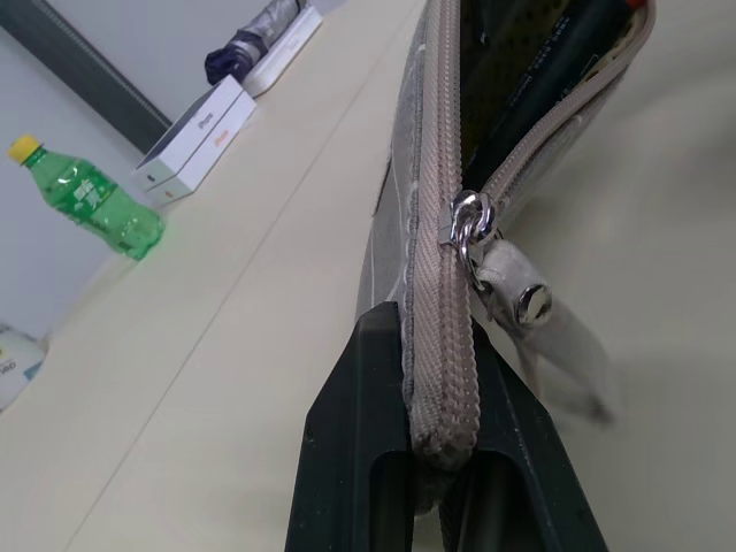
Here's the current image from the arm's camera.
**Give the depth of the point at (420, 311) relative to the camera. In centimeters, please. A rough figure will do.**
Maybe 7 cm.

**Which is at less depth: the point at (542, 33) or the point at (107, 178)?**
Should be the point at (542, 33).

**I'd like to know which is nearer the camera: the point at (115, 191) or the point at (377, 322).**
It looks like the point at (377, 322) is nearer.

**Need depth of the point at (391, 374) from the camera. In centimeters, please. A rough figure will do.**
Depth: 7 cm.

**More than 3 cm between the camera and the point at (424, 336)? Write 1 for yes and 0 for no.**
1

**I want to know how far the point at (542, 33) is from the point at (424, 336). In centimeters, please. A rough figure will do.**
roughly 10 cm

